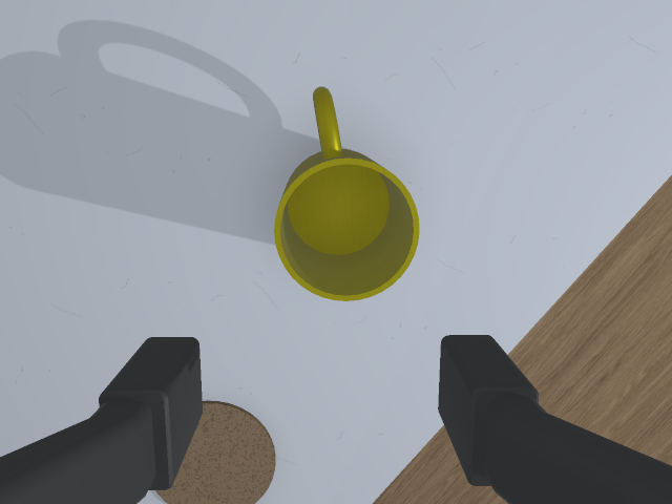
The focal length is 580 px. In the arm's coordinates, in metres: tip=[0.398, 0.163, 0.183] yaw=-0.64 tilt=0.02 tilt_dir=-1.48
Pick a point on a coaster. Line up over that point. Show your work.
Coaster: pixel (225, 459)
Spot straight below the gripper: (313, 195)
Offset right in the image ≈ -0.064 m
Offset up in the image ≈ -0.191 m
Image right, in the arm's axes = (cos(yaw), sin(yaw)) = (cos(-0.64), sin(-0.64)) = (0.802, -0.597)
Image up, in the arm's axes = (-sin(yaw), cos(yaw)) = (0.597, 0.802)
Move = offset right · image right + offset up · image up = -0.064 · (0.802, -0.597) + (-0.191) · (0.597, 0.802) = (-0.165, -0.115) m
New position = tip + move = (0.398, 0.163) + (-0.165, -0.115) = (0.233, 0.048) m
Distance to move = √((-0.165)² + (-0.115)²) = 0.201 m
Lined up before the move (within 0.02 m)? 0.201 ≥ 0.02, so no
